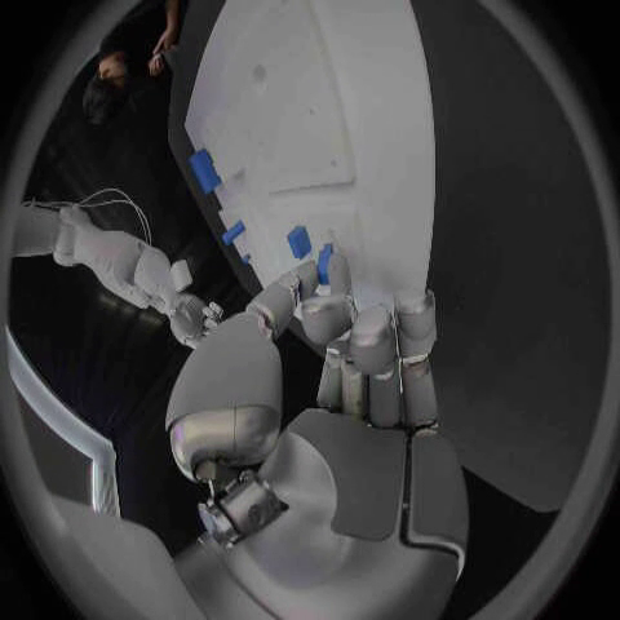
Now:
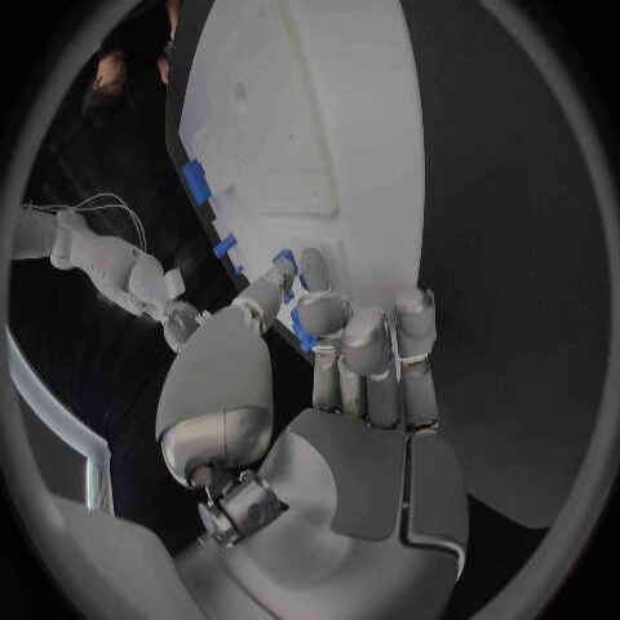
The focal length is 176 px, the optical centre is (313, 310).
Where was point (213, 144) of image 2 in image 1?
[225, 129]
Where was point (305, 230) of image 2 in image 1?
[320, 204]
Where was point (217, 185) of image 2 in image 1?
[227, 171]
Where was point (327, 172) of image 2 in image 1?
[345, 144]
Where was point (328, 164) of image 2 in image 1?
[346, 137]
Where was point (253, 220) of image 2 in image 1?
[264, 202]
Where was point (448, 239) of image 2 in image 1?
[458, 200]
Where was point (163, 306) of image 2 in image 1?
[169, 299]
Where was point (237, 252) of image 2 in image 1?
[244, 239]
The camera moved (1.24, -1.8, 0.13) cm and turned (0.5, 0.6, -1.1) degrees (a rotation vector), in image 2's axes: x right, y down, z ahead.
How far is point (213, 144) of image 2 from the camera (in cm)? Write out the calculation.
Match in image 1: (225, 129)
Lens distortion: too large to triangulate
Depth ≈ 14.7 cm
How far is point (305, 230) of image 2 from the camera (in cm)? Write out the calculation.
Match in image 1: (320, 204)
Lens distortion: too large to triangulate
Depth ≈ 13.8 cm
